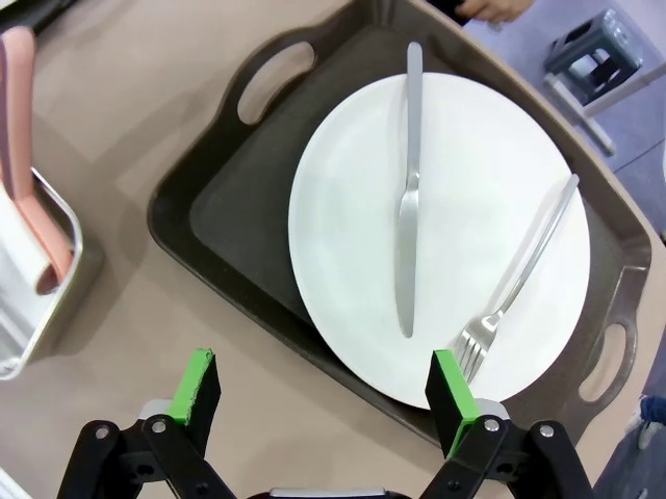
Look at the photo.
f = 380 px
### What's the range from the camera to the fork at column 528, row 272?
10.7 inches from the camera.

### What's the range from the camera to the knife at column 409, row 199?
10.2 inches from the camera.

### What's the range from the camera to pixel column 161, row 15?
10.3 inches from the camera.

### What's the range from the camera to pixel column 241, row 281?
9.6 inches from the camera.

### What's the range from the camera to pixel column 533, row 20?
55.6 inches from the camera.

